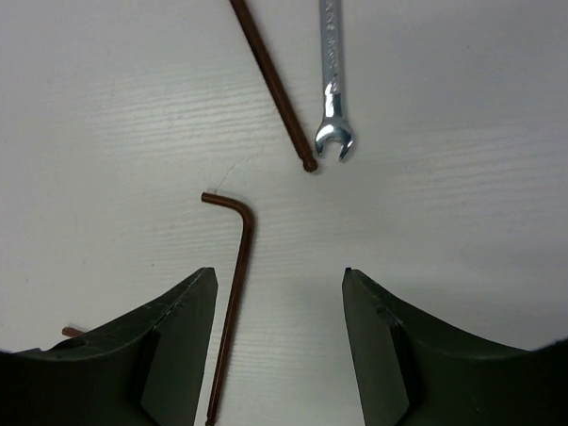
**If the image were rotated by 180 degrees, would the wrench at pixel column 333, row 129 lie to the left or right of the long hex key at pixel column 246, row 212? Return JSON.**
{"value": "left"}

**Slicing the image top to bottom at a point between the wrench at pixel column 333, row 129 and the long hex key at pixel column 246, row 212, would the long hex key at pixel column 246, row 212 be in the right or left half? Return JSON.**
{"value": "left"}

**After applying np.flipud to the image, which would appear lower, the long hex key at pixel column 246, row 212 or the wrench at pixel column 333, row 129? Return JSON.**
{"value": "the wrench"}

**Were the photo printed and hung upside down on a wall, which of the long hex key at pixel column 246, row 212 or the wrench at pixel column 333, row 129 would be seen nearer the floor? Return JSON.**
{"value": "the wrench"}

